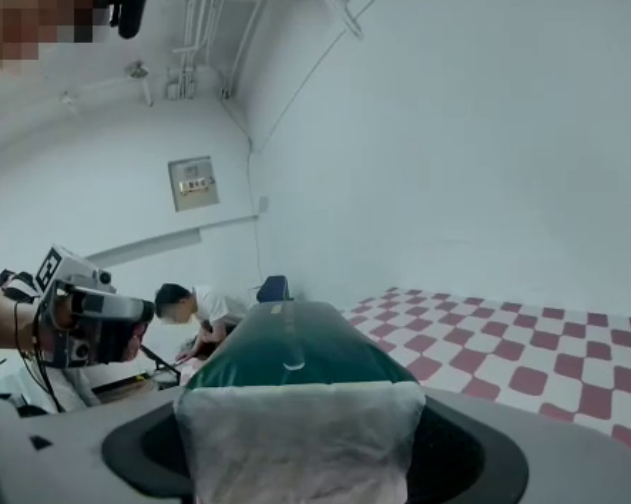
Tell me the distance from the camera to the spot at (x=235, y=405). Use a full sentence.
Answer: The spot at (x=235, y=405) is at a depth of 58 millimeters.
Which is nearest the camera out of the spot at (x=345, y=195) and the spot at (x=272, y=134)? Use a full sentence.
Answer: Between the spot at (x=345, y=195) and the spot at (x=272, y=134), the one closer to the camera is the spot at (x=345, y=195).
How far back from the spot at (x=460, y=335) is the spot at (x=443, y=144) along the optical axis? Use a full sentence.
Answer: Relative to the spot at (x=460, y=335), the spot at (x=443, y=144) is further back by 202 millimeters.
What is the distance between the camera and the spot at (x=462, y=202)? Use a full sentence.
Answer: The spot at (x=462, y=202) appears at a camera distance of 696 millimeters.
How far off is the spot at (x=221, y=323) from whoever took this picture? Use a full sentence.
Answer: Looking through the camera, the spot at (x=221, y=323) is about 1282 millimeters away.
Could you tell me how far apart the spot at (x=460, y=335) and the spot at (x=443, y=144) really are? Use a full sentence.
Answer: The estimated distance from the spot at (x=443, y=144) to the spot at (x=460, y=335) is 651 millimeters.
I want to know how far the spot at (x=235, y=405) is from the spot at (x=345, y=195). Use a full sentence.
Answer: The distance from the spot at (x=235, y=405) to the spot at (x=345, y=195) is 1237 millimeters.
